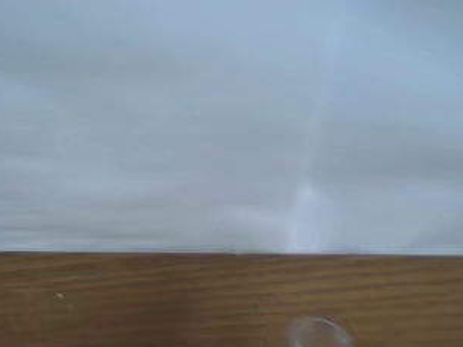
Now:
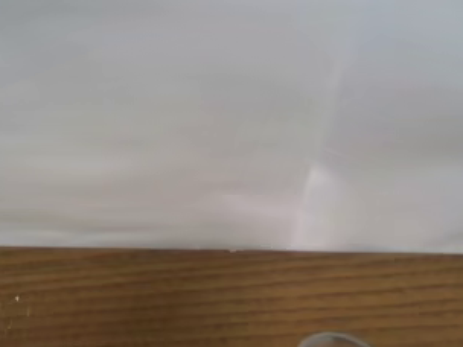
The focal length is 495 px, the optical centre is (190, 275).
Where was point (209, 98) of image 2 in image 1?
[217, 133]
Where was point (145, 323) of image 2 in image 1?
[166, 315]
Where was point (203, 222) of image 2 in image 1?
[213, 231]
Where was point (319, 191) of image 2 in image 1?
[308, 204]
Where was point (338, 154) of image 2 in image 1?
[323, 175]
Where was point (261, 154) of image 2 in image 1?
[260, 176]
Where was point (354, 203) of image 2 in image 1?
[338, 214]
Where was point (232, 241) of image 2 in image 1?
[237, 246]
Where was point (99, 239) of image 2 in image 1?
[126, 245]
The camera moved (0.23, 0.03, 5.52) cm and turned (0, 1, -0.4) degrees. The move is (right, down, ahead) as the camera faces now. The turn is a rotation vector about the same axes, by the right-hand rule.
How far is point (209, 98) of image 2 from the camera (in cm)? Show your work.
Match in image 1: (217, 133)
Lens distortion: small
Without the rotation = (217, 133) rotated by (0, -1, 0.4) degrees = (209, 133)
Disparity in y = 133 - 98 = 35 px
Pixels from centre = 133 - 275 = -142 px
Depth = (focal length × move down - pixels from centre × move ahead) / disparity = (495 × 0.03 - (-142) × 5.52) / 35 = (14.85 - (-783.84)) / 35 = 798.69 / 35 = 22.8 cm
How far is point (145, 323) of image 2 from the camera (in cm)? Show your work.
Match in image 1: (166, 315)
Lens distortion: small
Without the rotation = (166, 315) rotated by (0, -1, 0.4) degrees = (157, 315)
Disparity in x = 157 - 145 = 12 px
Pixels from centre = 157 - 190 = -33 px
Depth = (focal length × move right - pixels from centre × move ahead) / disparity = (495 × 0.23 - (-33) × 5.52) / 12 = (113.85 - (-182.16)) / 12 = 296.01 / 12 = 24.7 cm
